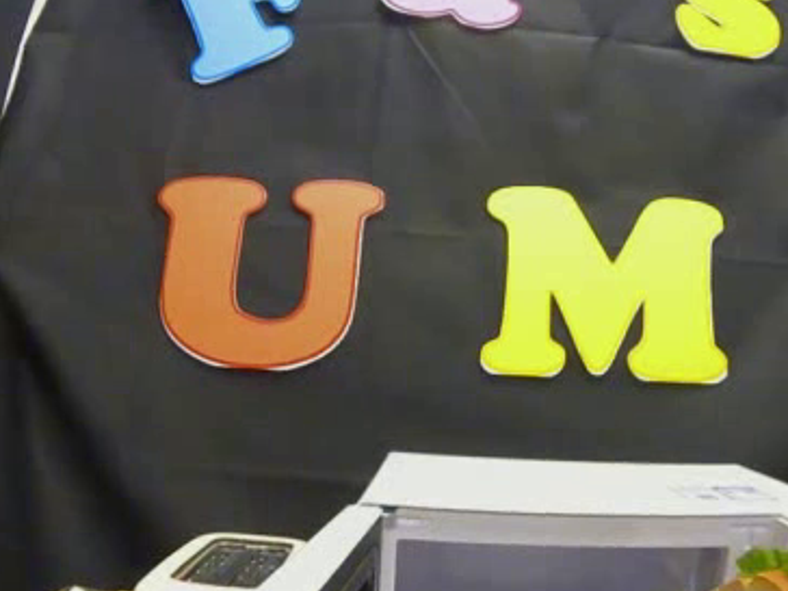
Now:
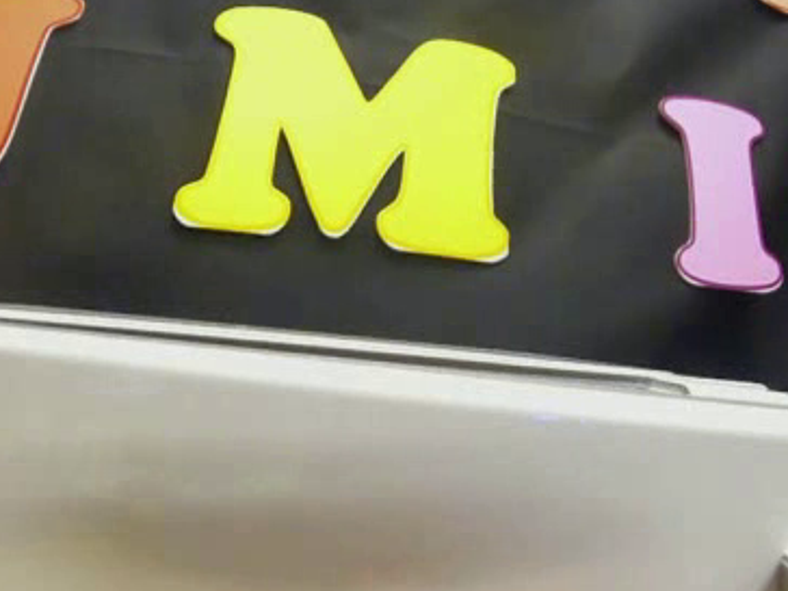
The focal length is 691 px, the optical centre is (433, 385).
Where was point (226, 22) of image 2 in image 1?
[495, 203]
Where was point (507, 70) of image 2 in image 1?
[716, 219]
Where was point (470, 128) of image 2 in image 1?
[692, 276]
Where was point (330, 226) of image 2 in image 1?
[594, 366]
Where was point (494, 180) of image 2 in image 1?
[714, 316]
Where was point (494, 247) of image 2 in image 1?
[717, 371]
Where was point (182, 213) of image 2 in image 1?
[487, 364]
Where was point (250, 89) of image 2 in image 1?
[523, 262]
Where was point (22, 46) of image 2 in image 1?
[345, 234]
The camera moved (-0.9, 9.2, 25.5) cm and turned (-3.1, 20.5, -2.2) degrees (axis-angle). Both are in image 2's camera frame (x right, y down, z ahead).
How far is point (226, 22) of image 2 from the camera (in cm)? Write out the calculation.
In image 1: (495, 203)
Lens distortion: too large to triangulate
Depth by eye ≈ 57.8 cm
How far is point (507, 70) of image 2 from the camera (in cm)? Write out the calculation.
In image 1: (716, 219)
Lens distortion: too large to triangulate
Depth by eye ≈ 68.0 cm
